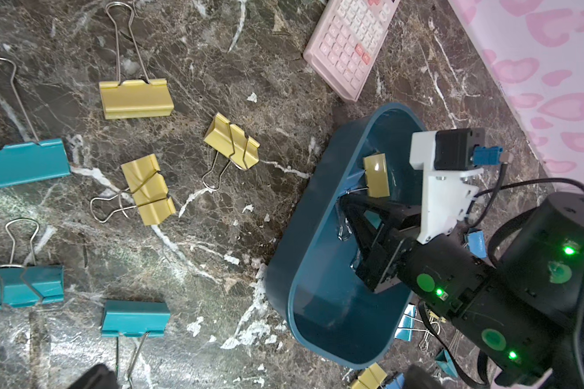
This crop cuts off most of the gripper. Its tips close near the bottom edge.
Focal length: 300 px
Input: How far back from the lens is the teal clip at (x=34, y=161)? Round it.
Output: roughly 20 cm
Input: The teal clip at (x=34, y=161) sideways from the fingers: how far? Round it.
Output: 15 cm to the left
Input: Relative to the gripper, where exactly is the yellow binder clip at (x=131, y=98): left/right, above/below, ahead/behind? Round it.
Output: 10 cm to the left, 6 cm up, 18 cm forward
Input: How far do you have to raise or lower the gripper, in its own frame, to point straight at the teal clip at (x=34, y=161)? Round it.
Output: 3 cm up
